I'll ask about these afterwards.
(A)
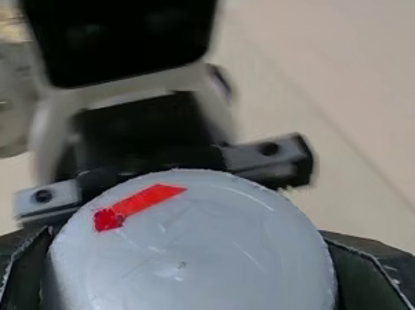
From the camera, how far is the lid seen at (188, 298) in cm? From where the picture was taken, the lid seen at (188, 298) is about 8.0 cm away.
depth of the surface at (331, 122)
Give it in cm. The surface at (331, 122) appears at a camera distance of 47.7 cm.
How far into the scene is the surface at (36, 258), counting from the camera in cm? By my estimate, the surface at (36, 258) is 8.3 cm from the camera.
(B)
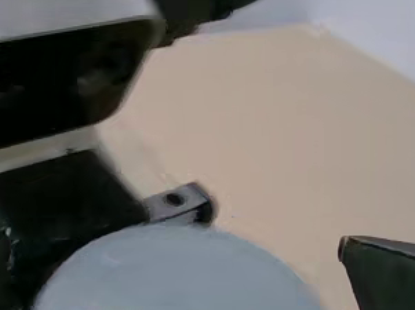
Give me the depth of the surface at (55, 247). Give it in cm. From the viewpoint of this photo, the surface at (55, 247) is 11.9 cm away.
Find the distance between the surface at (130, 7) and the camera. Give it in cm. From the viewpoint of this photo, the surface at (130, 7) is 10.4 cm away.
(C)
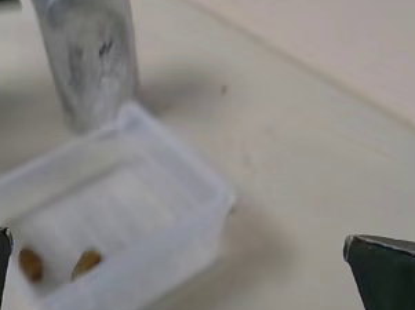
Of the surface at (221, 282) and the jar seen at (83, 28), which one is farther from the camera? Of the jar seen at (83, 28) and the surface at (221, 282), the more distant from the viewpoint is the jar seen at (83, 28).
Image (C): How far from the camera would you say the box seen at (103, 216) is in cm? The estimated depth of the box seen at (103, 216) from the camera is 28.1 cm.
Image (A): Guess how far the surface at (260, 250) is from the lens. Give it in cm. The estimated depth of the surface at (260, 250) from the camera is 8.8 cm.
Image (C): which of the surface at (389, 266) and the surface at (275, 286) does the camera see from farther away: From the camera's viewpoint, the farther of the surface at (389, 266) and the surface at (275, 286) is the surface at (275, 286).
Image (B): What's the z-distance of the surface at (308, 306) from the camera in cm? Relative to the camera, the surface at (308, 306) sits at a depth of 9.4 cm.
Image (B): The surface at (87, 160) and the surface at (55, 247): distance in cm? Measured in 3D, the distance from the surface at (87, 160) to the surface at (55, 247) is 3.1 cm.
